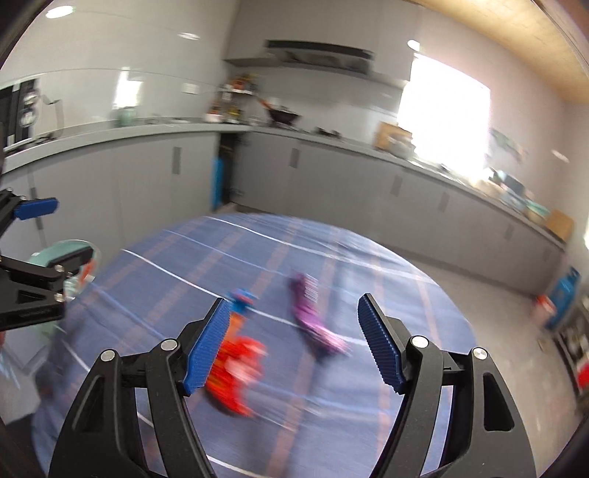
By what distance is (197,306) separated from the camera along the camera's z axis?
0.261 m

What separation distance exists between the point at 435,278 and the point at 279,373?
185.4 centimetres

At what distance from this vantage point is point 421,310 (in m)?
0.316

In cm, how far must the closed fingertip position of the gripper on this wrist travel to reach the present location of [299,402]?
12.5

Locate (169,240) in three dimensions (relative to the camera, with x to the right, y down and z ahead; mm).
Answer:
(-216, -1, 362)

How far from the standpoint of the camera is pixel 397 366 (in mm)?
65

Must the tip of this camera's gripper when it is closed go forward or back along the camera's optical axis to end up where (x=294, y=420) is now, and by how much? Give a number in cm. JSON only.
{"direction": "forward", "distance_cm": 2.8}

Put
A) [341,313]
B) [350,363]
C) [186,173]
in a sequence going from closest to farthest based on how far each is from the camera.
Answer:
[350,363], [341,313], [186,173]

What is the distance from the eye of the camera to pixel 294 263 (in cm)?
38.9

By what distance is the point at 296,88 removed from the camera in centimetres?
194.2

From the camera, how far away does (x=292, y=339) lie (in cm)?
24.8

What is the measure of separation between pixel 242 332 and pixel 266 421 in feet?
0.367

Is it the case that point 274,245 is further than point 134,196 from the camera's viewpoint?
No

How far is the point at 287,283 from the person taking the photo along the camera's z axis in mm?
340

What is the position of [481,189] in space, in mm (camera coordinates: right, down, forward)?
(1683, -455, 1452)

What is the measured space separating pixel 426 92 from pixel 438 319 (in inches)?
92.86

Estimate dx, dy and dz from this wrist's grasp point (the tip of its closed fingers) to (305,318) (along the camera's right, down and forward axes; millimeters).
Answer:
(16, 57, 132)

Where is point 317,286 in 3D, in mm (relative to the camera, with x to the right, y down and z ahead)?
(40, 70, 346)

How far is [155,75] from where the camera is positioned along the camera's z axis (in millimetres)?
1113

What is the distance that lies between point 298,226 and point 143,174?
2.775ft

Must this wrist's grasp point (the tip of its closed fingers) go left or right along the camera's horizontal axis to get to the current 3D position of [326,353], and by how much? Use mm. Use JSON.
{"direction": "right", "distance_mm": 39}

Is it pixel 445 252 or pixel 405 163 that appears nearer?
pixel 405 163

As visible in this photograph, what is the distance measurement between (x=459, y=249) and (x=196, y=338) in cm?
219.1

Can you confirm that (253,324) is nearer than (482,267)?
Yes

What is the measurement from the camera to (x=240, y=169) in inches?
73.74

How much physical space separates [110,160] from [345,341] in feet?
3.263

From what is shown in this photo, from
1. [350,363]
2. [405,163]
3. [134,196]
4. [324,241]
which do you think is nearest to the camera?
[350,363]
